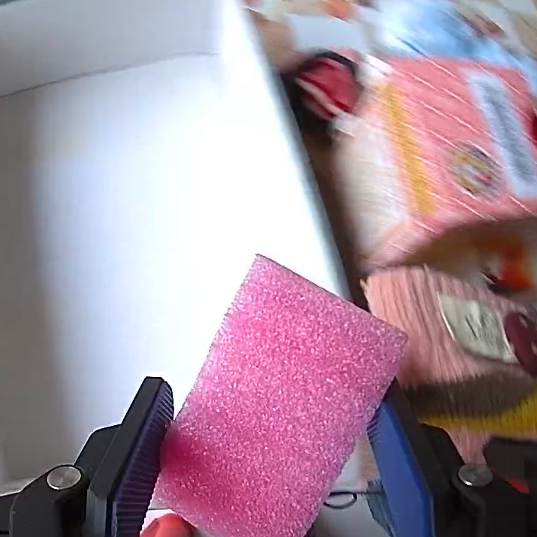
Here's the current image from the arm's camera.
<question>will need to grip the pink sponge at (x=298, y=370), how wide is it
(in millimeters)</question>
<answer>40 millimeters.</answer>
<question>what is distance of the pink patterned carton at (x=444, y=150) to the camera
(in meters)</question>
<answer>0.164 meters.</answer>
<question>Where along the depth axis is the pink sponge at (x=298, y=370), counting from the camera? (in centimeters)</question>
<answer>10.3 centimeters.</answer>
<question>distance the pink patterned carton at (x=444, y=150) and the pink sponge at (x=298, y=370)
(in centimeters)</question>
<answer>11.0 centimeters.</answer>
